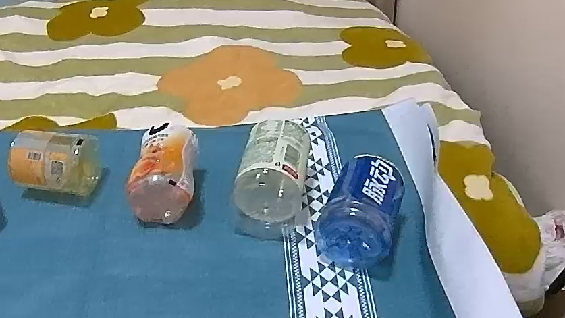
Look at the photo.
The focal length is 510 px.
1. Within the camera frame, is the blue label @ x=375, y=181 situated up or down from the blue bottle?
Up.
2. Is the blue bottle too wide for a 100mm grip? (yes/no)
No.
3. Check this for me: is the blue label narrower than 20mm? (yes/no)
No.
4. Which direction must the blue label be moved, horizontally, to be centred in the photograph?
Left.
